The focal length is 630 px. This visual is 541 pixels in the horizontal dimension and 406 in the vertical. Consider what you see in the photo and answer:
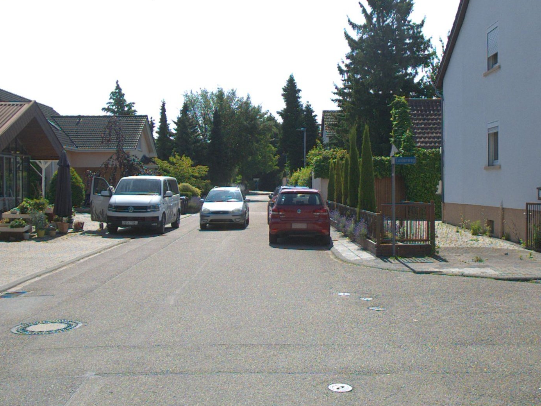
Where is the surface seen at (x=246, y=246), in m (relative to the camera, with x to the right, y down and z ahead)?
(-0.64, 1.08, 16.64)

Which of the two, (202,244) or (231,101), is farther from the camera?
(231,101)

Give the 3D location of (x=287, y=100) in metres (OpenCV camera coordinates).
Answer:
(1.87, -10.76, 69.03)

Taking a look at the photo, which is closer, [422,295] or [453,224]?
[422,295]

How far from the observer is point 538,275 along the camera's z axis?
37.2 ft

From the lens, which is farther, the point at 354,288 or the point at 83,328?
the point at 354,288

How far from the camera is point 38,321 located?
25.6 feet

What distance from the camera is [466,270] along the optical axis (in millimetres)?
11925

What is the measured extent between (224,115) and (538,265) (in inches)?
2162

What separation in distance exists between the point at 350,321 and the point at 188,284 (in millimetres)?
3672

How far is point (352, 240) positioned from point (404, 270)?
19.0 feet

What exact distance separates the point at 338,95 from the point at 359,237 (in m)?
40.6

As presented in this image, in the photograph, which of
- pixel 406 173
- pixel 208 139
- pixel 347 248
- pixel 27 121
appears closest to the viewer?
pixel 347 248

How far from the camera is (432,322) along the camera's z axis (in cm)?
724

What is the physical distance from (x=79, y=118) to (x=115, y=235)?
1156 inches

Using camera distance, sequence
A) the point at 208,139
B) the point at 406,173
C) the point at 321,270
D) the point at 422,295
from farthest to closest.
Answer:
the point at 208,139 → the point at 406,173 → the point at 321,270 → the point at 422,295

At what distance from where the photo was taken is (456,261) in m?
13.1

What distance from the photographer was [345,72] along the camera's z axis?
190 feet

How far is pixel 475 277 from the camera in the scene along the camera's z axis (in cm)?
1099

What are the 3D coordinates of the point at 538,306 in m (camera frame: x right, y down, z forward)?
(3.54, 1.30, 8.34)

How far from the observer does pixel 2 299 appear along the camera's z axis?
31.8 feet

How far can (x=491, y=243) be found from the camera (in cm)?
1620

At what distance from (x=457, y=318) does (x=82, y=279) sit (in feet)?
22.5
